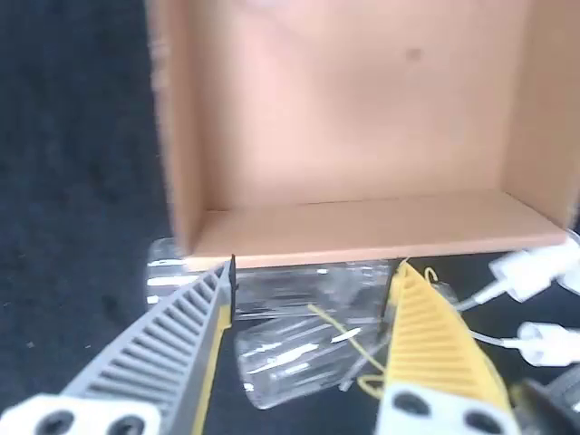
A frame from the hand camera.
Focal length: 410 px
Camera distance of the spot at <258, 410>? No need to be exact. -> 26 centimeters, roughly.
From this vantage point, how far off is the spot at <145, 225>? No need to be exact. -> Estimated at 22 centimeters.
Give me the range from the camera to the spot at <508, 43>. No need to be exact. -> Close to 18 centimeters.
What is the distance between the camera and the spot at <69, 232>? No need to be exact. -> The depth is 22 centimeters.
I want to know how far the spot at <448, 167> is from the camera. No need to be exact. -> Roughly 20 centimeters.
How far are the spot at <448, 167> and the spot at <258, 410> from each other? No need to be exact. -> Roughly 18 centimeters.
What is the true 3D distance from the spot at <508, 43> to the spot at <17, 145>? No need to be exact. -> I'd say 23 centimeters.
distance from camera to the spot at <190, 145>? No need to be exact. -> The depth is 18 centimeters.
